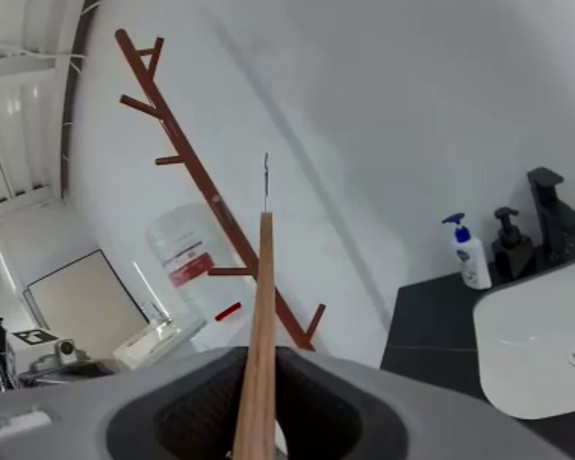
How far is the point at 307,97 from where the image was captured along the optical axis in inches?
20.77

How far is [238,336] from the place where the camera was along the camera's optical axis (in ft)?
2.30

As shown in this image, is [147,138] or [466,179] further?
[147,138]

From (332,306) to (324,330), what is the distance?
13.6 cm

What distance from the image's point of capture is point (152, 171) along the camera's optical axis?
0.98m

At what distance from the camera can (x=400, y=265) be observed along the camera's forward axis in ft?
1.93

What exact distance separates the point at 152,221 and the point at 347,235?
1074 millimetres

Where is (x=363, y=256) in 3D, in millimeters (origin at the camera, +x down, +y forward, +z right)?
(74, 630, 215)

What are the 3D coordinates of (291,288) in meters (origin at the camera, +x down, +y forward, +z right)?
(0.213, 0.820, 0.015)

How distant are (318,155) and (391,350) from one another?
486 mm

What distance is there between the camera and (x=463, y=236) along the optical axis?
1.351 feet

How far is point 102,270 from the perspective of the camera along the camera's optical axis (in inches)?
81.10

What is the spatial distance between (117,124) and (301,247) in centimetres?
120.2

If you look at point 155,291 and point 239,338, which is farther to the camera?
point 155,291

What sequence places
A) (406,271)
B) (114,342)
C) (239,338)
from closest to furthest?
1. (406,271)
2. (239,338)
3. (114,342)

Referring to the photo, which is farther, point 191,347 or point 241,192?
point 191,347

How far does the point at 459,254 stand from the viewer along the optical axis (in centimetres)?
42.9

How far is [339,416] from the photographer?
0.07m

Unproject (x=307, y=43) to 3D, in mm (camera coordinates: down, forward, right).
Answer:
(-452, 467, 59)

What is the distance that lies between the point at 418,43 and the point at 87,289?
10.033 ft

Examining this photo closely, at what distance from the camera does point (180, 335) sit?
3.748 ft

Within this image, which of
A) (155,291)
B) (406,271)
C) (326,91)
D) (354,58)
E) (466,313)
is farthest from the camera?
(155,291)

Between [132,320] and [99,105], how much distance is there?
7.020 ft
